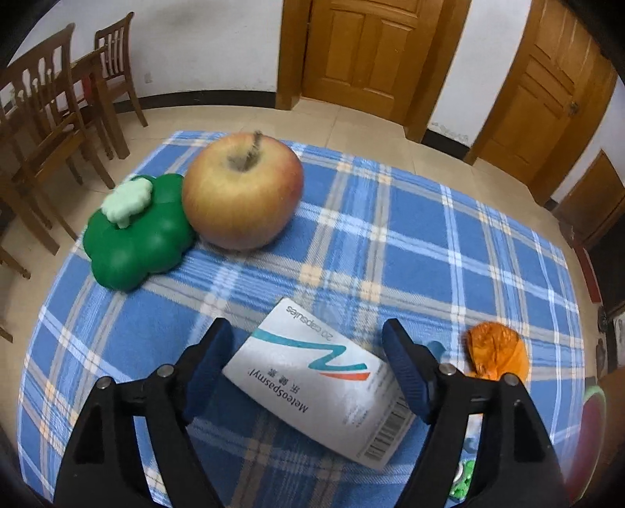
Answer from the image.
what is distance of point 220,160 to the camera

109mm

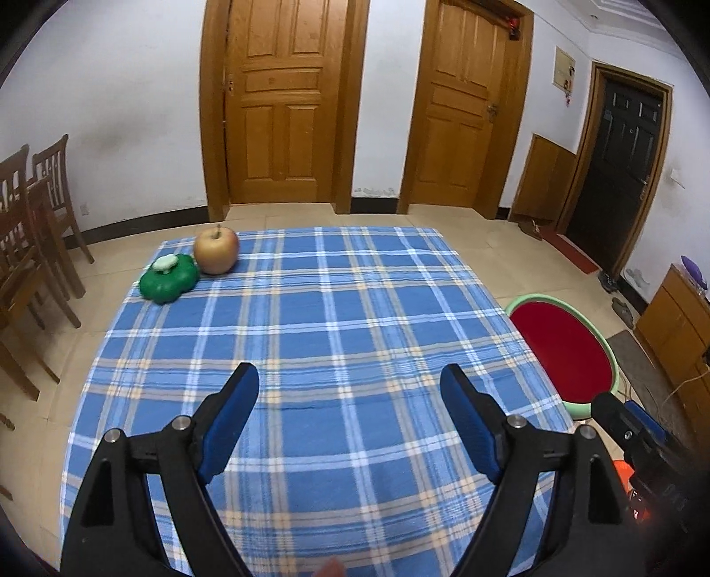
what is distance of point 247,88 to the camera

1357mm

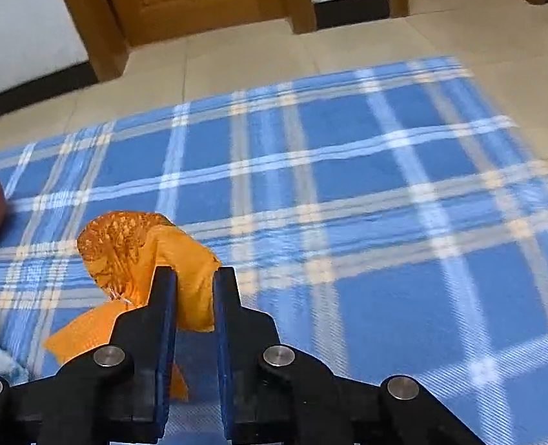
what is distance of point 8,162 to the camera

302mm

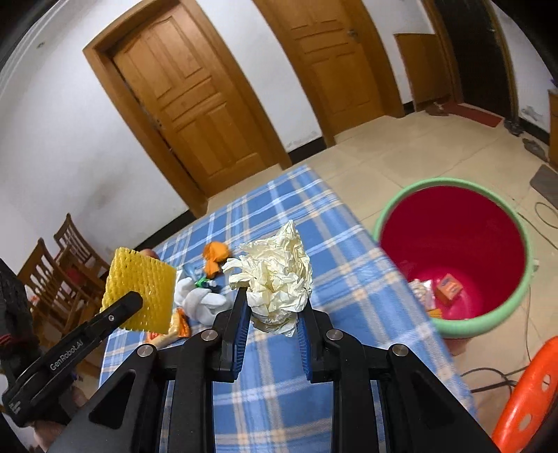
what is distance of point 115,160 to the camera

1383mm

